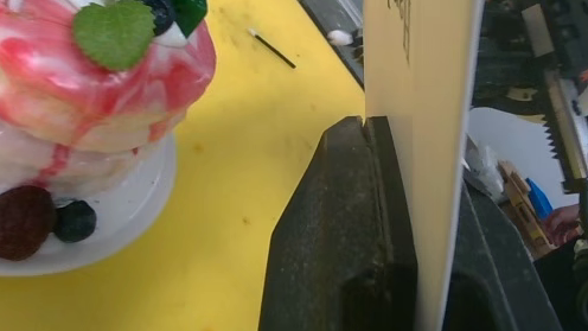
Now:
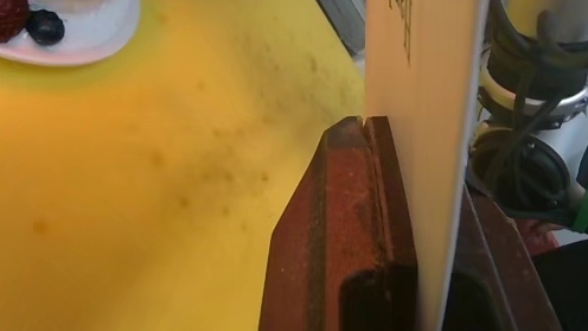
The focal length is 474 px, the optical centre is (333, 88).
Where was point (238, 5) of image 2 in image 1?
[275, 103]
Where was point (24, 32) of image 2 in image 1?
[51, 237]
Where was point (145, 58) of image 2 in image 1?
[185, 208]
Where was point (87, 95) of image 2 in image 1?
[125, 280]
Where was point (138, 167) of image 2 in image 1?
out of view
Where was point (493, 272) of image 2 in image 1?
on the gripper
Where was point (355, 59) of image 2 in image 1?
hidden
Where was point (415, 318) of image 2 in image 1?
on the gripper
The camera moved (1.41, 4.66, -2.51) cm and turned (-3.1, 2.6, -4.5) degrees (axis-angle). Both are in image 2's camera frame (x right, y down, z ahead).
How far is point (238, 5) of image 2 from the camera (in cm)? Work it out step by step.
Match in image 1: (275, 103)
Lens distortion: small
Corrected for the turn = (275, 103) rotated by (3.1, -2.6, 4.5) degrees = (253, 72)
Disparity in y = 72 - 5 = 67 px
Pixels from centre = 72 - 88 = -16 px
Depth = (focal length * move down - pixels from centre * move ahead) / disparity = (474 * 4.66 - (-16) * (-2.51)) / 67 = (2208.84 - 40.16) / 67 = 2168.68 / 67 = 32.4 cm
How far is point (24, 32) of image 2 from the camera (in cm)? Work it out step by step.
Match in image 1: (51, 237)
Lens distortion: small
Corrected for the turn = (51, 237) rotated by (3.1, -2.6, 4.5) degrees = (15, 190)
Disparity in y = 190 - 32 = 158 px
Pixels from centre = 190 - 88 = 102 px
Depth = (focal length * move down - pixels from centre * move ahead) / disparity = (474 * 4.66 - 102 * (-2.51)) / 158 = (2208.84 - (-256.02)) / 158 = 2464.86 / 158 = 15.6 cm
